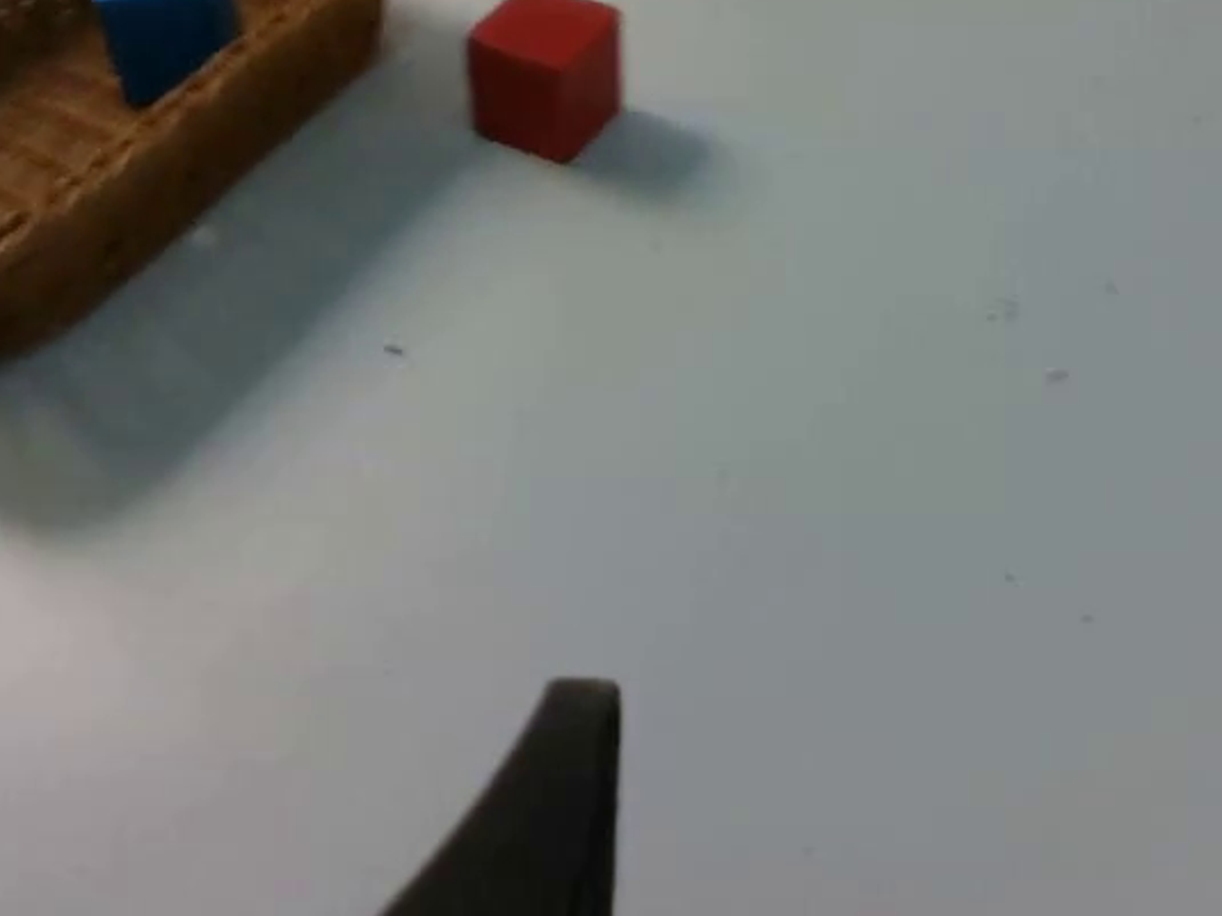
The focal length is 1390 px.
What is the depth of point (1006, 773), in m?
0.412
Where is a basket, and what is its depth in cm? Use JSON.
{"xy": [288, 37], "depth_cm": 56.5}
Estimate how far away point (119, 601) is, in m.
0.459
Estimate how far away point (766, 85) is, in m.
0.641
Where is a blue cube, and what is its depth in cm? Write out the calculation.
Position in the image: (163, 7)
Edges: (102, 25), (233, 9)
Size in pixels = √((233 - 102)² + (25 - 9)²) = 132 px
True size ≈ 5.3 cm
Distance = focal length × true size / size in pixels = 1390 × 5.3 / 132 = 55.8 cm
